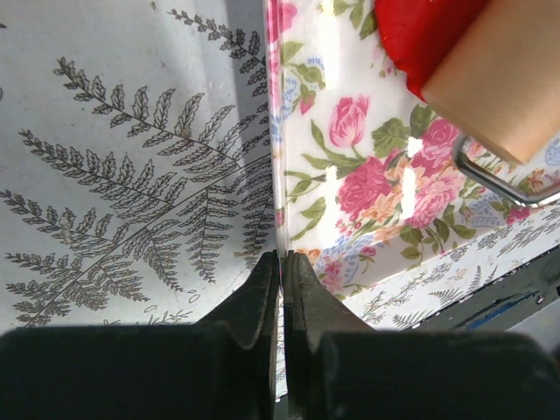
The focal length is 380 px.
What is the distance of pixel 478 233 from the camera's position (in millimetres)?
222

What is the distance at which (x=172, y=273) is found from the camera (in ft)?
0.457

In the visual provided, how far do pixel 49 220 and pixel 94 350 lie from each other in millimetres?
90

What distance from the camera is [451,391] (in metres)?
0.029

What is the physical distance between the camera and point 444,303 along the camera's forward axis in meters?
0.274

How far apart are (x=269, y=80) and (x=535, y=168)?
0.179 m

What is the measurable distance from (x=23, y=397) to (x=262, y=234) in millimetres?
118

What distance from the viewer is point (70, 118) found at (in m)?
0.094

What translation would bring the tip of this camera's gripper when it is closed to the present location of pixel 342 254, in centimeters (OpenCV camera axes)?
(2.7, 0.1, 2.9)

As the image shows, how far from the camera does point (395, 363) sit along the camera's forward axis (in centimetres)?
3.1

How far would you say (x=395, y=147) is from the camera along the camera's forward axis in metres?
0.149

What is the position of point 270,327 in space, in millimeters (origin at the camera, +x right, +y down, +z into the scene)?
(-2, 24, 75)

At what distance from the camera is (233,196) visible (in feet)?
0.427

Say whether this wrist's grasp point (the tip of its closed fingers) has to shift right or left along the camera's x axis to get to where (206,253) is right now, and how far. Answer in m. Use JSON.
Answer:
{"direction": "left", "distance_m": 0.030}

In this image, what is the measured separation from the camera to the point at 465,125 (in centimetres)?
11.6

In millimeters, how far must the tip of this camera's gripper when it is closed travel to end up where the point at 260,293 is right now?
53

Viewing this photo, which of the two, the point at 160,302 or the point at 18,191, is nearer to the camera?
the point at 18,191

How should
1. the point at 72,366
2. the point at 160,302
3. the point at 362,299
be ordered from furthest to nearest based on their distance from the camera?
the point at 362,299 → the point at 160,302 → the point at 72,366

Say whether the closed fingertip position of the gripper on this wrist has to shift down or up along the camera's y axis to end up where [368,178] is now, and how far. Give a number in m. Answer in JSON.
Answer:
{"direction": "up", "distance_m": 0.033}

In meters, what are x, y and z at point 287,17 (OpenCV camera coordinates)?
(0.002, -0.052, 0.102)

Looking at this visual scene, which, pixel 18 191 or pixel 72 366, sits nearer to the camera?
pixel 72 366

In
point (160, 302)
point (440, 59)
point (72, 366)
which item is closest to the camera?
point (72, 366)

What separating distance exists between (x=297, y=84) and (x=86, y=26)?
0.057 metres

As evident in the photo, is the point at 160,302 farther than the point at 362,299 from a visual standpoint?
No

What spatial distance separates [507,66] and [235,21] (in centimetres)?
7.7

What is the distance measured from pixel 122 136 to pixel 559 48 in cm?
12.1

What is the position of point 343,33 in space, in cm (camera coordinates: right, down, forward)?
(1.9, -5.2, 11.0)
